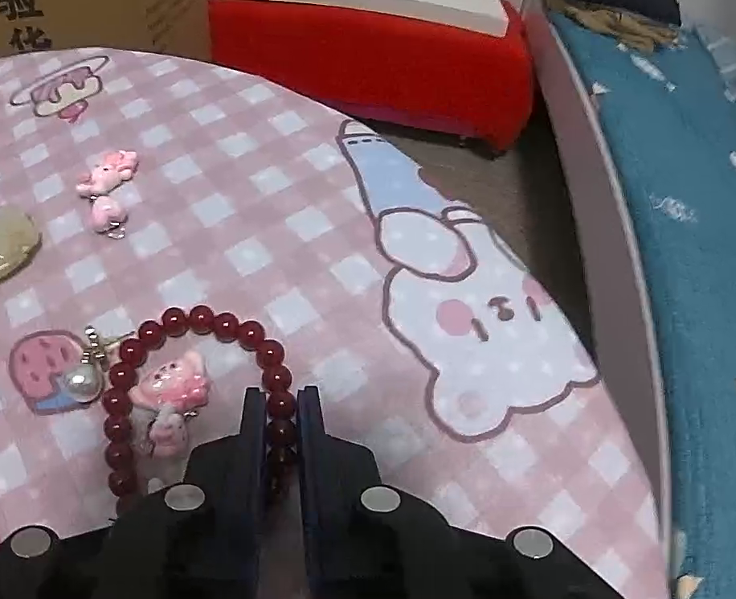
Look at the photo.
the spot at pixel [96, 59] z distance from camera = 21 centimetres
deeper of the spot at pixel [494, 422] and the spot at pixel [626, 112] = the spot at pixel [626, 112]
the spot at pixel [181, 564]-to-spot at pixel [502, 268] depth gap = 10 centimetres
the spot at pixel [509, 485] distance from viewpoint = 13 centimetres
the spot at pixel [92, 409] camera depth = 12 centimetres
